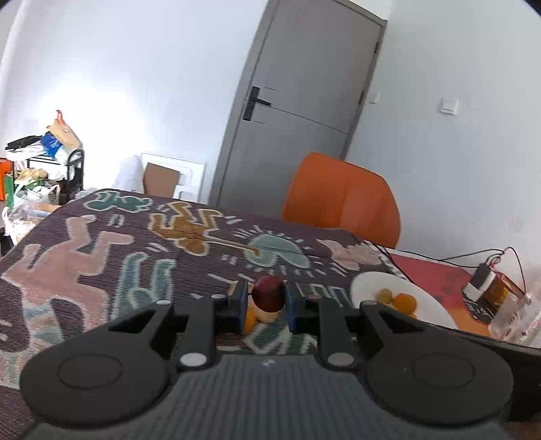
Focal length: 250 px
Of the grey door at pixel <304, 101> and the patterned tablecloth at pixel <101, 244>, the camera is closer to the patterned tablecloth.
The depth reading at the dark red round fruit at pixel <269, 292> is 13.7 centimetres.
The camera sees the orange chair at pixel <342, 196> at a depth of 86.7 centimetres.
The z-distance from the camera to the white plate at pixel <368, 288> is 36.5 centimetres.
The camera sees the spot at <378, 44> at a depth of 140.4 centimetres.
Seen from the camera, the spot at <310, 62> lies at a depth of 143.3 centimetres.
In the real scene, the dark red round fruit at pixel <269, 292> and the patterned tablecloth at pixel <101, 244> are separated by 29.3 centimetres, point to point.
